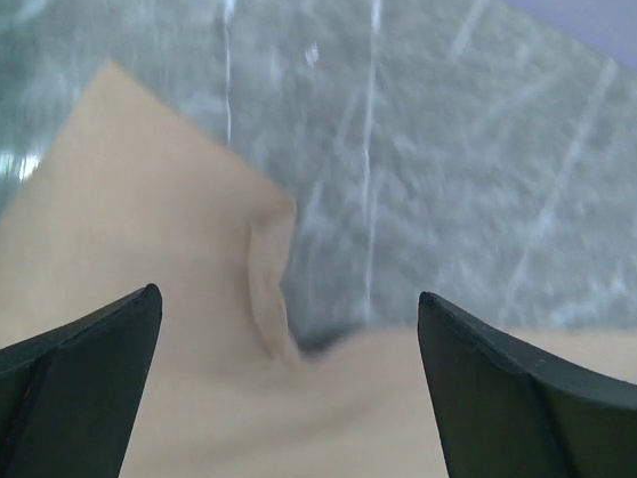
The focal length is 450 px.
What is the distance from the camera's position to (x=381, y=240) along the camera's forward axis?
1.068 feet

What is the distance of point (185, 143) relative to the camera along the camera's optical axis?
26.6cm

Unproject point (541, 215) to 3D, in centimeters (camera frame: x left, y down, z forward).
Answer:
(-19.0, -2.0, 38.5)

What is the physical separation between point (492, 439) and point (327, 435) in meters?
0.257

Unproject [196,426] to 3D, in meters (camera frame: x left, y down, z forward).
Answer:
(0.079, 0.122, 0.285)

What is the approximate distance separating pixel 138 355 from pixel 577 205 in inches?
15.62

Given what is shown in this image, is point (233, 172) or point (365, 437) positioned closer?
point (233, 172)

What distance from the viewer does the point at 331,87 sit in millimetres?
299

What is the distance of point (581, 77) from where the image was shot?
387 millimetres

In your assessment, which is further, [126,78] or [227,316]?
[227,316]

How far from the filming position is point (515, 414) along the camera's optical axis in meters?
0.080

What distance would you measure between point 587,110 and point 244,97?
304 millimetres

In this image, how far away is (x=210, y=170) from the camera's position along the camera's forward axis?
0.274 m

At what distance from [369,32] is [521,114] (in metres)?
0.148

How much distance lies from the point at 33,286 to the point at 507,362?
249mm

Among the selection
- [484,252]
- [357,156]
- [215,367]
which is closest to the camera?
[215,367]

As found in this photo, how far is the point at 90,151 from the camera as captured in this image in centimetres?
24.7

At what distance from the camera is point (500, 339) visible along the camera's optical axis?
101 millimetres

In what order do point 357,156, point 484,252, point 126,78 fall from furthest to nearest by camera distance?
point 484,252, point 357,156, point 126,78

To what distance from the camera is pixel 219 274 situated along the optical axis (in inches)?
11.10

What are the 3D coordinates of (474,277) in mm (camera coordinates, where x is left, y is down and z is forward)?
(-125, 31, 363)

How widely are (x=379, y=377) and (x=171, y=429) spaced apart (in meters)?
0.152

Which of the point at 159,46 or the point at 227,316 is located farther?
the point at 227,316
